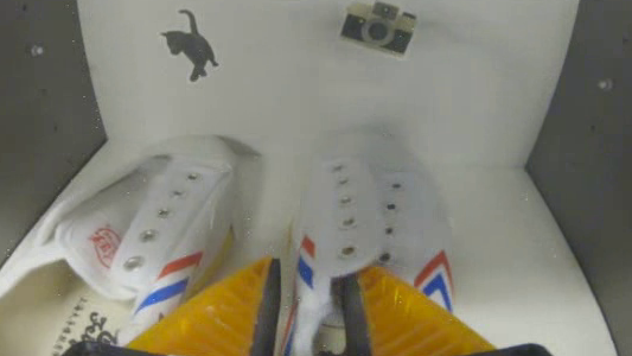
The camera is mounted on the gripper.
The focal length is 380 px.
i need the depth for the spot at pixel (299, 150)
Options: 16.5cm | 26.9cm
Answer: 26.9cm
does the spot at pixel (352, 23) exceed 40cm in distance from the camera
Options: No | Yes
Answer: No
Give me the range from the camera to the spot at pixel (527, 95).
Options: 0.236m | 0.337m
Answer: 0.236m
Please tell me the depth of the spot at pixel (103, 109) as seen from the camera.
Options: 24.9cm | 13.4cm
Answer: 24.9cm
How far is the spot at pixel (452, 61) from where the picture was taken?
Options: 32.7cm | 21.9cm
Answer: 21.9cm
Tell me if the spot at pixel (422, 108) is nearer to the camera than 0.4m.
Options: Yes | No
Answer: Yes
